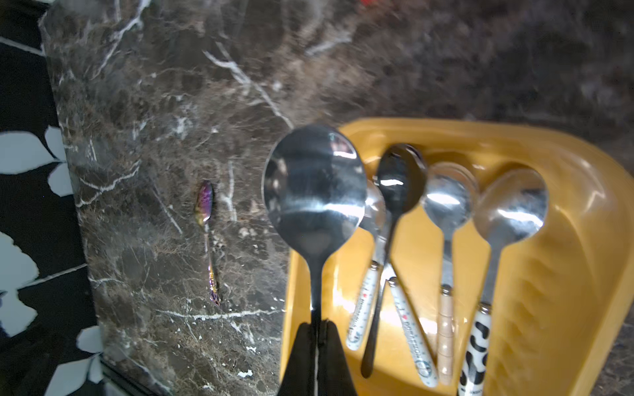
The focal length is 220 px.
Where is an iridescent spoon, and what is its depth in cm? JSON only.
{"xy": [205, 195], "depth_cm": 28.5}
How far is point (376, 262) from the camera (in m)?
0.20
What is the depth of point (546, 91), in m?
0.14
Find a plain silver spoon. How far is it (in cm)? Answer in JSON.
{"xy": [511, 208], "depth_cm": 14.1}
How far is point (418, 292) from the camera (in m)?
0.19
